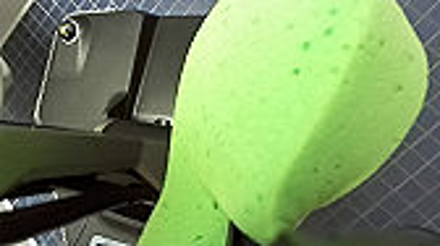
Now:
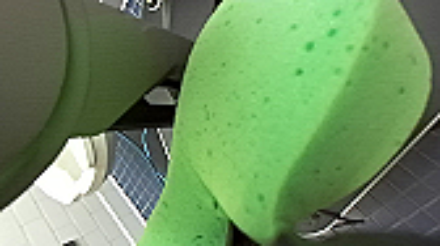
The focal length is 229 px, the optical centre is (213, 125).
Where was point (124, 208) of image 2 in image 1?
out of view
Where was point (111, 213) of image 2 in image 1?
out of view
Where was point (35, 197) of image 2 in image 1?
out of view
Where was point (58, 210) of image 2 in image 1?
out of view
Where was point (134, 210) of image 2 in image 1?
out of view
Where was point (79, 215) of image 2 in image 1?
out of view
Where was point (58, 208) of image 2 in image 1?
out of view
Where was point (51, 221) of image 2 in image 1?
out of view
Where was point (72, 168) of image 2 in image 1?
out of view
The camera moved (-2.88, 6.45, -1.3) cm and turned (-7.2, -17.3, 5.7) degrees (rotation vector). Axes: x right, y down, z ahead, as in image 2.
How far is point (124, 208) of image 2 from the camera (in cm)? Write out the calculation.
In image 1: out of view, so can't triangulate
Estimated depth ≈ 107.3 cm
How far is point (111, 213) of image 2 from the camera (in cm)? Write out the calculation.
In image 1: out of view, so can't triangulate
Estimated depth ≈ 103.2 cm
